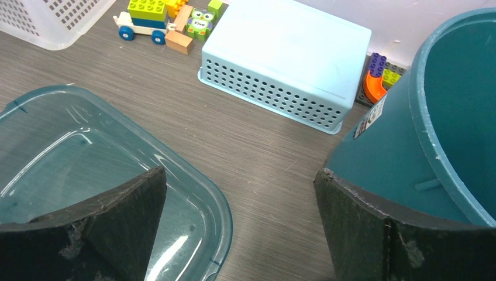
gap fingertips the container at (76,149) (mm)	385
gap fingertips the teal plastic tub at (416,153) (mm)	143
